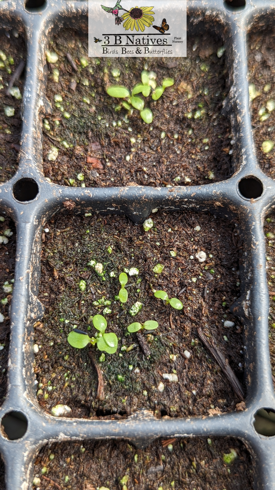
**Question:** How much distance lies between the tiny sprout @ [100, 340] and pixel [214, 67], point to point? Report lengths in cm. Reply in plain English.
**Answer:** Going straight from the tiny sprout @ [100, 340] to pixel [214, 67] covers 7.4 cm.

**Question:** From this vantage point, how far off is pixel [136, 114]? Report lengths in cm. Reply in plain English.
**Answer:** Pixel [136, 114] has a depth from the camera of 8.4 cm.

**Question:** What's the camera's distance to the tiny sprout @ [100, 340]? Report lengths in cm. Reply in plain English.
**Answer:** The tiny sprout @ [100, 340] is at a depth of 7.5 cm.

